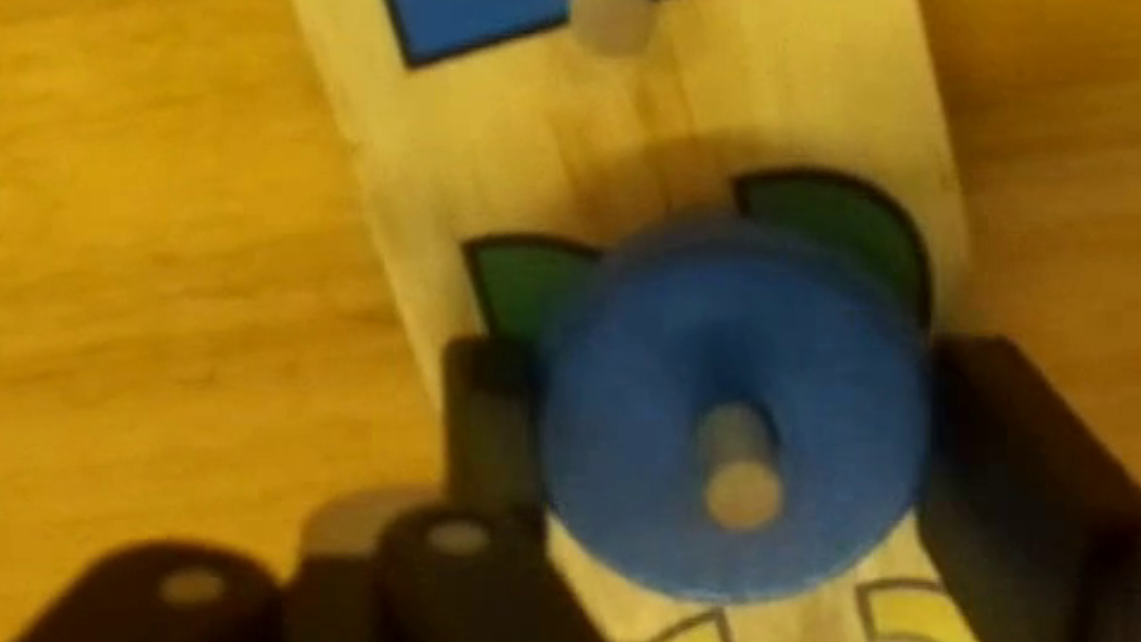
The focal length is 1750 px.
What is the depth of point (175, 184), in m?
0.179
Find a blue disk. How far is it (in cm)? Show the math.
Location: (726, 316)
Opposite edges: (734, 220), (734, 602)
Size in pixels = 602 − 220 = 382 px
True size ≈ 3.5 cm
Depth = focal length × true size / size in pixels = 1750 × 3.5 / 382 = 16.0 cm
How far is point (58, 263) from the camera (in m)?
0.184
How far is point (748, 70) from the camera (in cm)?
16.5
